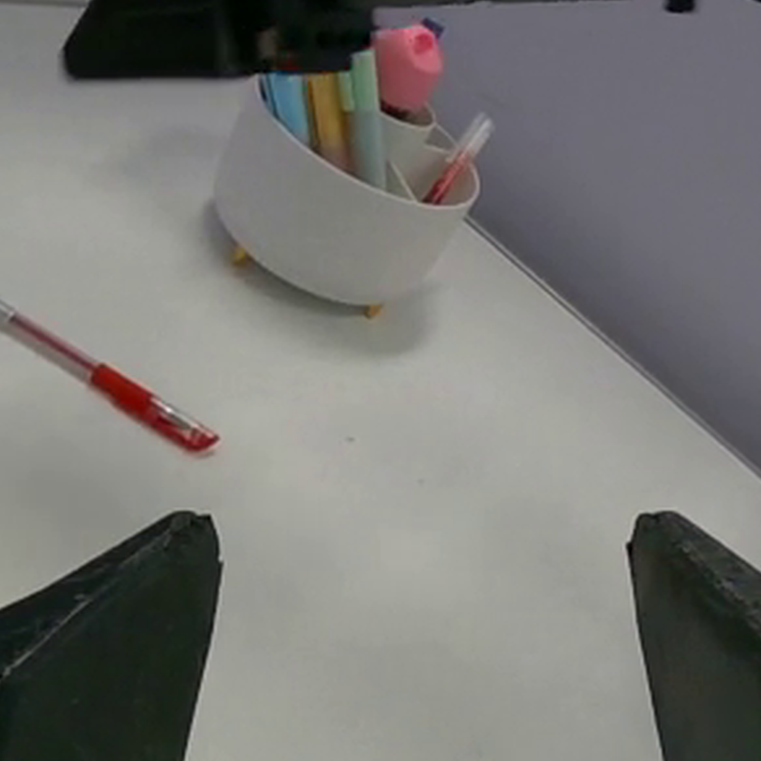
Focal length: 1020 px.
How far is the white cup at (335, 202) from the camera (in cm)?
60.5
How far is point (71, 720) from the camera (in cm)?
9.6
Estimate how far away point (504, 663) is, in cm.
48.1
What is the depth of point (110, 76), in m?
0.361
